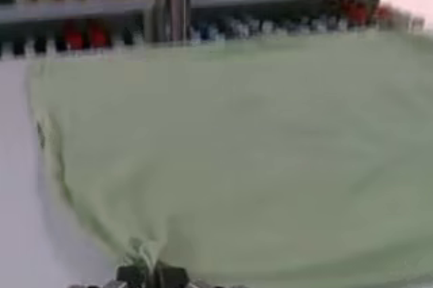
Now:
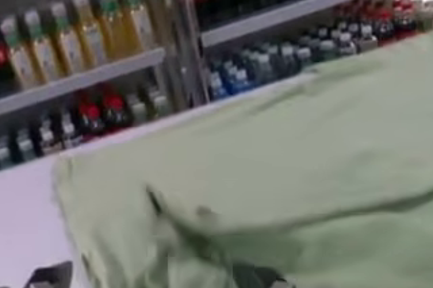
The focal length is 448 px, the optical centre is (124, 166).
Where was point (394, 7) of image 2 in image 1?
[372, 11]
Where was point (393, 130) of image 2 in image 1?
[288, 91]
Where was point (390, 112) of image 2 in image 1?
[294, 79]
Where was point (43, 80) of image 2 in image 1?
out of view
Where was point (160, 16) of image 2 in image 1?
out of view
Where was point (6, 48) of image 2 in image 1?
out of view
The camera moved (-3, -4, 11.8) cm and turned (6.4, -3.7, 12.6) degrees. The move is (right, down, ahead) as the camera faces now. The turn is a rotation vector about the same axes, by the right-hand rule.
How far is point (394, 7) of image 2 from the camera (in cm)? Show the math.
Match in image 1: (372, 11)
Lens distortion: small
Without the rotation = (372, 11) rotated by (-6.4, 3.7, -12.6) degrees = (366, 8)
Parallax in x = 366 - 394 = -28 px
Pixels from centre = 366 - 124 = 242 px
Depth = (focal length * move right - pixels from centre * move ahead) / parallax = (448 * (-3) - 242 * 11.8) / (-28) = (-1344 - 2855.6) / (-28) = -4199.6 / (-28) = 150.0 cm
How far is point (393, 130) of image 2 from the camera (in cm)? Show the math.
Match in image 1: (288, 91)
Lens distortion: small
Without the rotation = (288, 91) rotated by (-6.4, 3.7, -12.6) degrees = (303, 103)
Parallax in x = 303 - 393 = -90 px
Pixels from centre = 303 - 124 = 179 px
Depth = (focal length * move right - pixels from centre * move ahead) / parallax = (448 * (-3) - 179 * 11.8) / (-90) = (-1344 - 2112.2) / (-90) = -3456.2 / (-90) = 38.4 cm
